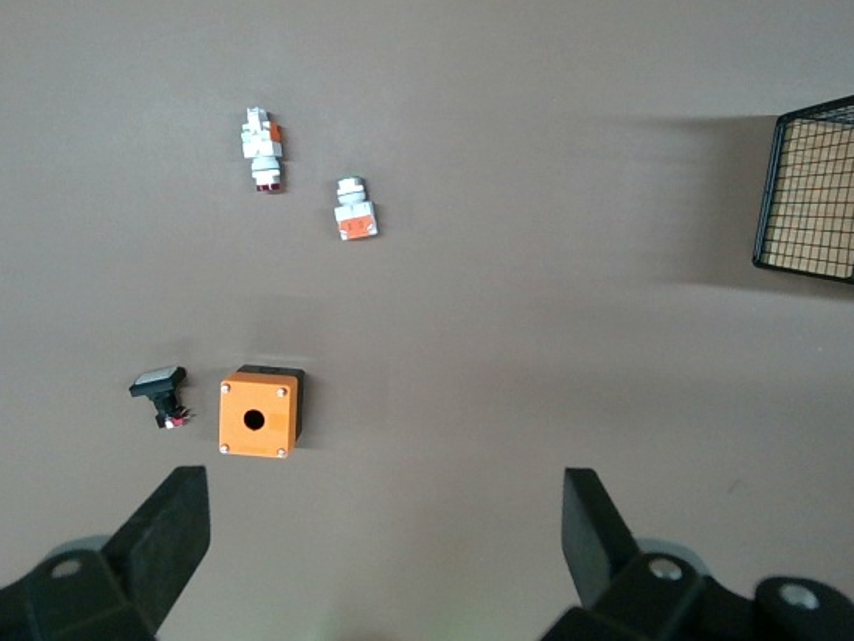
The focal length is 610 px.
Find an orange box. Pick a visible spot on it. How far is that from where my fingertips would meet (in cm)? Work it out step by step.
Where the fingertips would meet: at (385, 502), depth ≈ 16.4 cm
Orange box: at (260, 395), depth ≈ 60.6 cm
Forward = object depth - fingertip depth = 60.6 - 16.4 = 44.2 cm
Right of the fingertips ≈ -15.3 cm
Down from the fingertips ≈ 6.0 cm
Straight-line distance = √(forward² + right² + down²) = √(44.2² + (-15.3)² + 6.0²) = 47.2 cm
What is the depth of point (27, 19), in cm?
63.1
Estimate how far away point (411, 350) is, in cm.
65.8
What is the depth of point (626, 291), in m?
0.641
